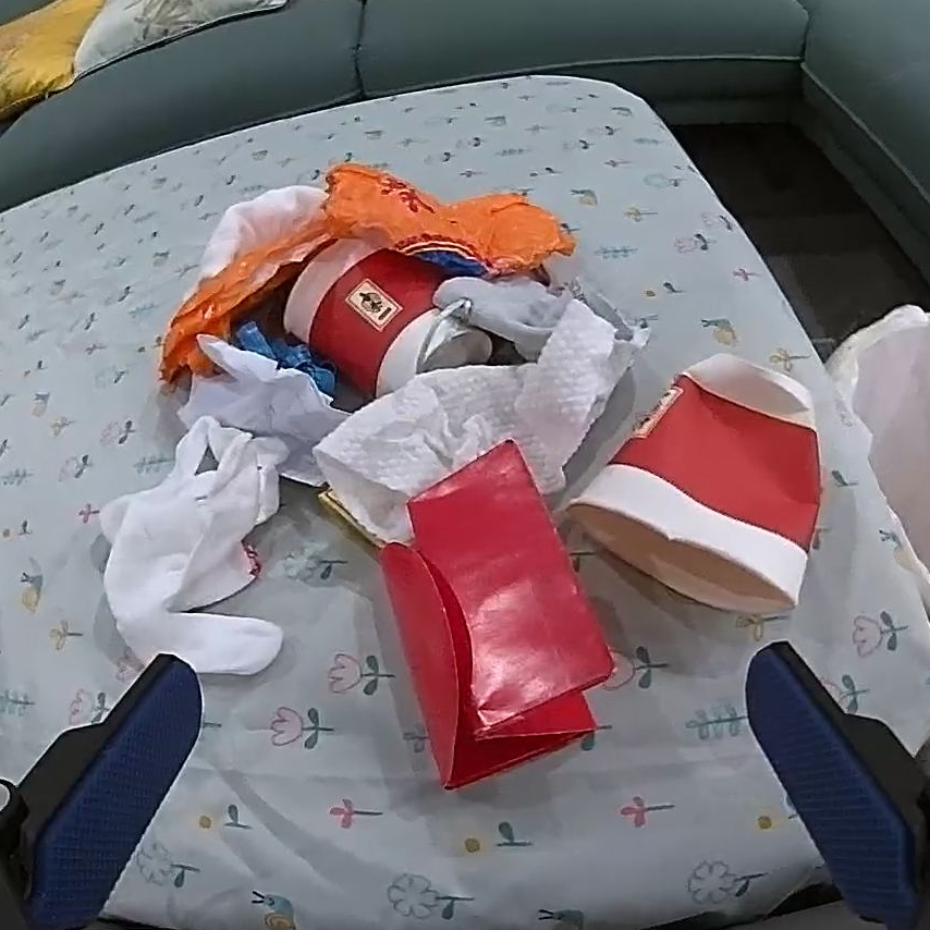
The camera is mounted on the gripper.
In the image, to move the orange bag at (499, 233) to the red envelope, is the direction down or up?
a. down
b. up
a.
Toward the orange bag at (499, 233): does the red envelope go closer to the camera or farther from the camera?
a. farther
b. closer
a.
